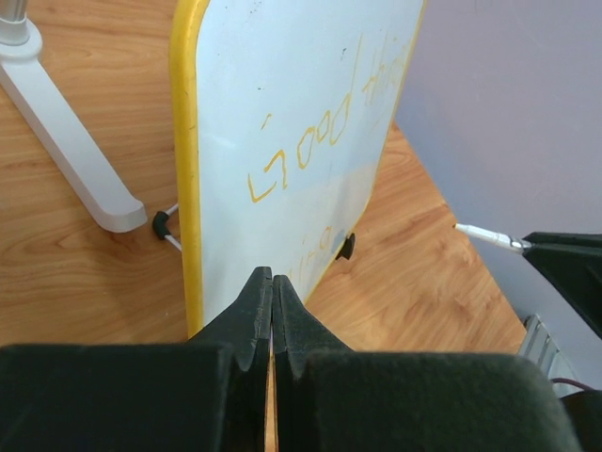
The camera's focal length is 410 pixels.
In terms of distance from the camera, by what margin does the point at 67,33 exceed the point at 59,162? 0.069 meters
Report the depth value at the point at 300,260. 0.302 meters
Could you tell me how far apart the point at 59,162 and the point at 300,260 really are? 0.200 meters
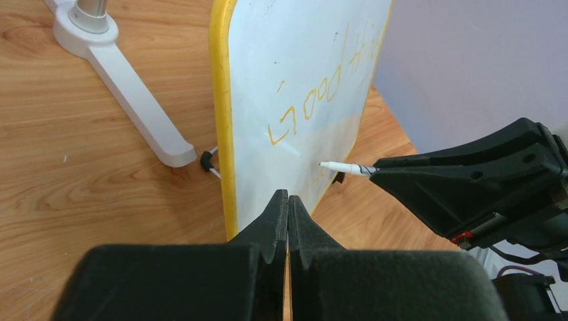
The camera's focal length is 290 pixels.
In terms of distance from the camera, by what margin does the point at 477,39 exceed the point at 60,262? 0.415 meters
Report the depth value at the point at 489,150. 0.221 meters
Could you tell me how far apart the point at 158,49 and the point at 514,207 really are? 0.419 meters
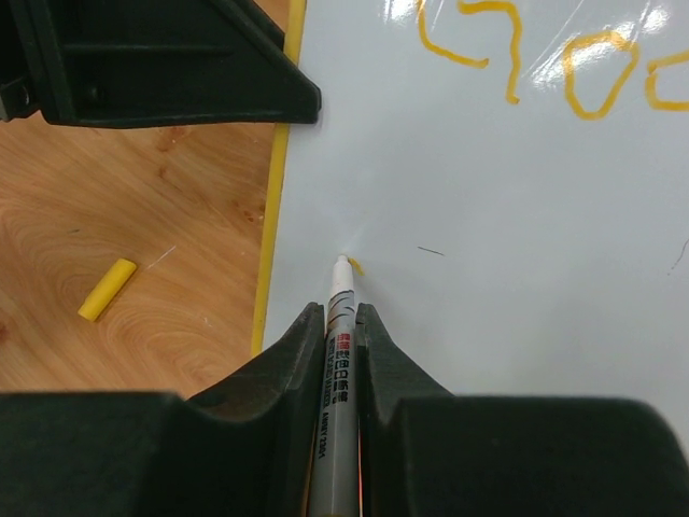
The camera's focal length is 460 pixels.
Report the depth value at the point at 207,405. 0.071 meters
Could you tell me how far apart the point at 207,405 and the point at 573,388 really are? 0.184 meters
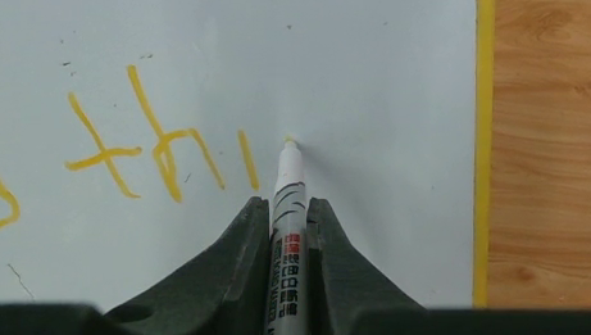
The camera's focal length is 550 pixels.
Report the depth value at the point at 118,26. 0.179 meters
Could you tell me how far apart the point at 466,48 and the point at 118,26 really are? 0.115 meters
